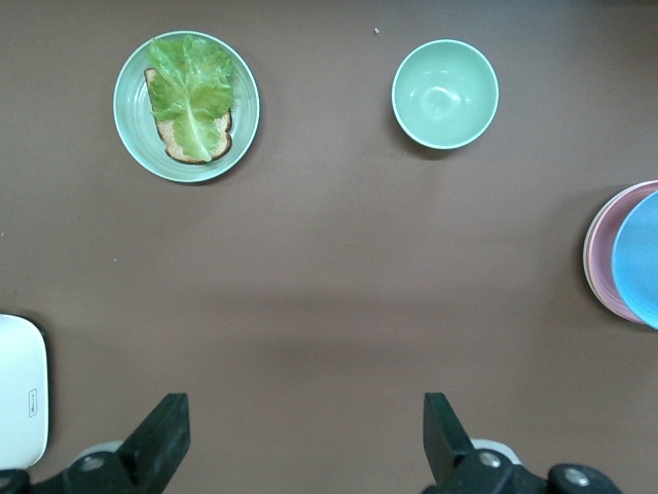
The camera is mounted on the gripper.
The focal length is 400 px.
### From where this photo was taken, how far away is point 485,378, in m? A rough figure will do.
0.58 metres

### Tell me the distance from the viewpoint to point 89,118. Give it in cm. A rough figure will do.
56 centimetres

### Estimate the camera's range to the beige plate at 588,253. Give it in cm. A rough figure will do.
54 centimetres

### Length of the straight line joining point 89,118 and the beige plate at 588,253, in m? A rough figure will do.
0.72 metres

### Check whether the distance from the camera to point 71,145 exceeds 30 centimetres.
yes

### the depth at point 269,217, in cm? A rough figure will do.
57 centimetres

